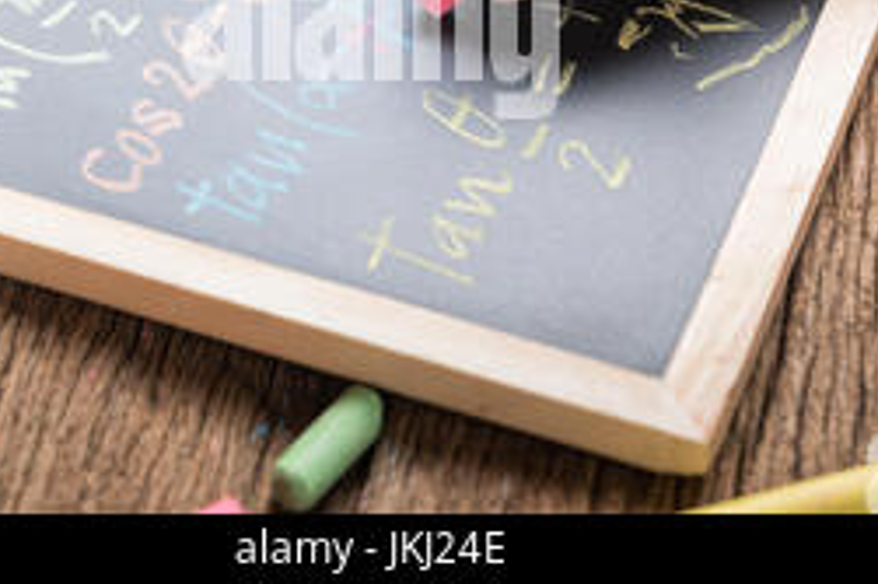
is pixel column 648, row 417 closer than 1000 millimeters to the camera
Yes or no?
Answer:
yes
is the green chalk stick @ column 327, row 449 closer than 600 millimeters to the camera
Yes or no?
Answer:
yes
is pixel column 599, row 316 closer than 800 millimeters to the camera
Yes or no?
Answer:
yes
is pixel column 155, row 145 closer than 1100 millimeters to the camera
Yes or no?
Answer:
yes
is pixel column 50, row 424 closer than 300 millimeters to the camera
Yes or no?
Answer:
no
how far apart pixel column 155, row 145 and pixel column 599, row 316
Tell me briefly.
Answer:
Looks like 92 millimeters.
